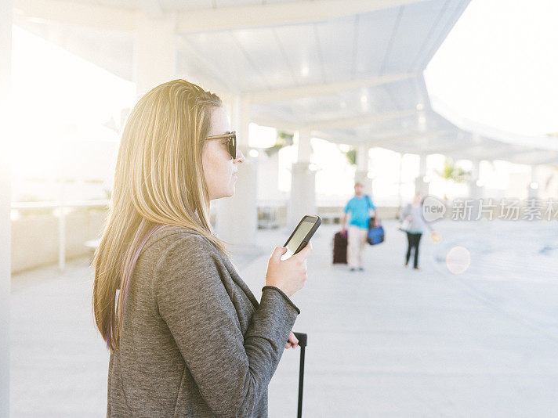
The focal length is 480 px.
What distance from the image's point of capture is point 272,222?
21.1 metres

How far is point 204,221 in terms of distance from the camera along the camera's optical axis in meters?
1.28

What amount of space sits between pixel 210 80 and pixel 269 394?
915 centimetres

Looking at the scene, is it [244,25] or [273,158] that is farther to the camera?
[273,158]

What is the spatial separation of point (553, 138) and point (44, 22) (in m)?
28.3

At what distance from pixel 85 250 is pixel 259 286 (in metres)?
5.15

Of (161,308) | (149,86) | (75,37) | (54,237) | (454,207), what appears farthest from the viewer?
(454,207)

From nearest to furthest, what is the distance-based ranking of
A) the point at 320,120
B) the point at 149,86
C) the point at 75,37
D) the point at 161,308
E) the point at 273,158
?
the point at 161,308, the point at 149,86, the point at 75,37, the point at 320,120, the point at 273,158

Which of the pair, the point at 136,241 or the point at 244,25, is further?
the point at 244,25

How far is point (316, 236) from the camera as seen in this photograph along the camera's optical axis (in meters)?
17.6

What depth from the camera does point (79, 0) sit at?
6.37m

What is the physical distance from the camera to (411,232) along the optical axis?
10406mm

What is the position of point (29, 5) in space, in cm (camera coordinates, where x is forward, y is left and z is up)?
(644, 334, 273)

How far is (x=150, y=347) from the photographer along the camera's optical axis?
114 centimetres

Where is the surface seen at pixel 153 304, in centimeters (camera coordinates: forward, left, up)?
(110, 29, -22)

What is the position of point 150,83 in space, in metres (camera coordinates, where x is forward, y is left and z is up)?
(6.53, 1.74, 1.71)

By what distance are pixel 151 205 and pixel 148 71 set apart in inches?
233

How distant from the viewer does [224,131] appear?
1.31 meters

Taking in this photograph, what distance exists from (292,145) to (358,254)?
24364mm

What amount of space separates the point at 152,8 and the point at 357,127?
15.9 metres

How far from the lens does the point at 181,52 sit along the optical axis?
29.5ft

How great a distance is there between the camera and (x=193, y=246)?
107 cm

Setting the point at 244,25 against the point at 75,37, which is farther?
the point at 75,37
